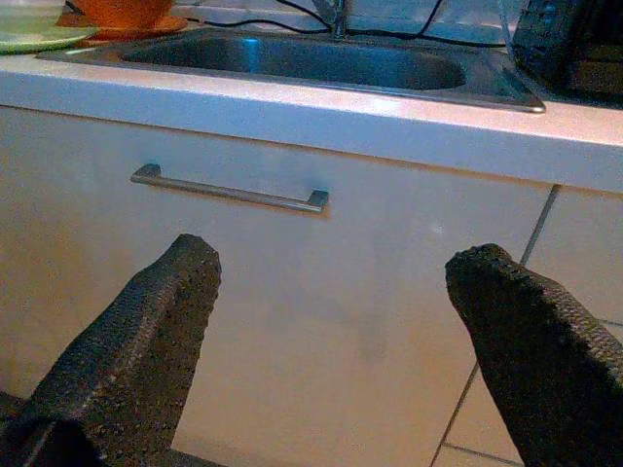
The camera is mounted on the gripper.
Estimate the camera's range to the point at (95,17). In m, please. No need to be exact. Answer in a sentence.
The camera sees the point at (95,17) at a depth of 0.62 metres.
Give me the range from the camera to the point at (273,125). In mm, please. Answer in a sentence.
Measured from the camera, the point at (273,125) is 334 millimetres away.
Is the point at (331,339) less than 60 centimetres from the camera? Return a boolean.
True
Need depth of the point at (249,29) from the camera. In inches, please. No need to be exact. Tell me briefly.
The point at (249,29) sits 32 inches from the camera.
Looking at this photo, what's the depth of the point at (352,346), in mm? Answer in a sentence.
From the lens, the point at (352,346) is about 458 millimetres away.
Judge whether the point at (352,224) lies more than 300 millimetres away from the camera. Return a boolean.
True
